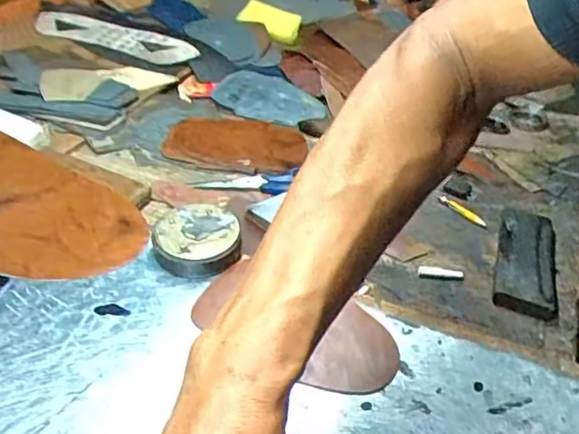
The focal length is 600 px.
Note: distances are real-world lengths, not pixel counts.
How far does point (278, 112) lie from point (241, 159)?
163 mm

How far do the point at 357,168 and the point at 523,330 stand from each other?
293mm

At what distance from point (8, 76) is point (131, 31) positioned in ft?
0.676

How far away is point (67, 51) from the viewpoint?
89.6cm

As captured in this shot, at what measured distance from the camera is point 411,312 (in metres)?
0.489

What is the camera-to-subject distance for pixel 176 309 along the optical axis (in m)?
0.489

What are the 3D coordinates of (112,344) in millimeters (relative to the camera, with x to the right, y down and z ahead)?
(-135, 97, 455)

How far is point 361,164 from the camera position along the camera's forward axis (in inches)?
12.34

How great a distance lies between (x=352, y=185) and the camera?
309mm

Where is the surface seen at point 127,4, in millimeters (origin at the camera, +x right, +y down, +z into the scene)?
(-288, -379, 1061)

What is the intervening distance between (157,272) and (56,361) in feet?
0.370

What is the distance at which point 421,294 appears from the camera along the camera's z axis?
54.4 cm

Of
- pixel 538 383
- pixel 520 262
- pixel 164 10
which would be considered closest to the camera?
pixel 538 383

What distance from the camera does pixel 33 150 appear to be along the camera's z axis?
2.051 feet

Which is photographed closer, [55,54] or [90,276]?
[90,276]

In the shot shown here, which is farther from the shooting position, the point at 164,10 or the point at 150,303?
the point at 164,10

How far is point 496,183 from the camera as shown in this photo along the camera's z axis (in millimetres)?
720

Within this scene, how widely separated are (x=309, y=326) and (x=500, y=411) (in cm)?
20.3

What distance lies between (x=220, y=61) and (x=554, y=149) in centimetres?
50.2

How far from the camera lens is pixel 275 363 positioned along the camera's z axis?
10.95 inches

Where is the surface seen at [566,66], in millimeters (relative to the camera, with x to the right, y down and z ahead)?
(129, -70, 278)

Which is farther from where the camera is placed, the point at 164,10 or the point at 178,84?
the point at 164,10

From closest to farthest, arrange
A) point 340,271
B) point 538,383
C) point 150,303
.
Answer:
point 340,271 < point 538,383 < point 150,303
